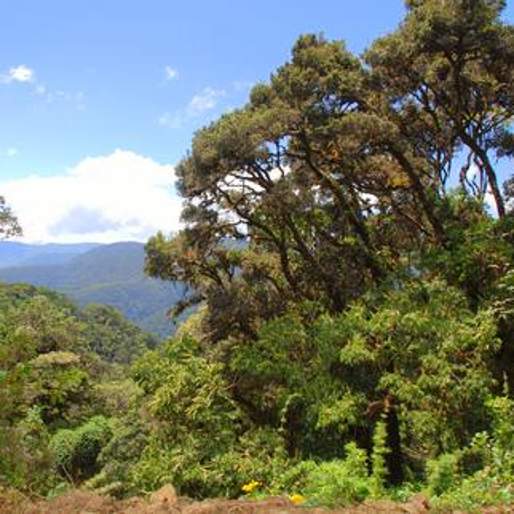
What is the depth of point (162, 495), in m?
3.38
